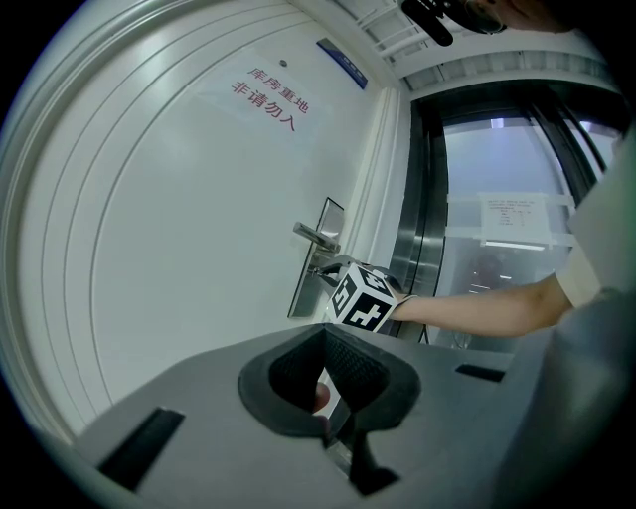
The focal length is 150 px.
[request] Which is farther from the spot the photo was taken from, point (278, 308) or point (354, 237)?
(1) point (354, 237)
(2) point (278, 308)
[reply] 1
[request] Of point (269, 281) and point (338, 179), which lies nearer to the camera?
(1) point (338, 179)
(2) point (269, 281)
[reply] 2
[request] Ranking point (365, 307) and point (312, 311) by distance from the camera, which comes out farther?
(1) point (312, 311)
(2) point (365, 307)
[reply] 1
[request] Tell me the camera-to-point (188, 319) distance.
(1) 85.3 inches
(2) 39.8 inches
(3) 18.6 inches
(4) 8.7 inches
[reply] 4
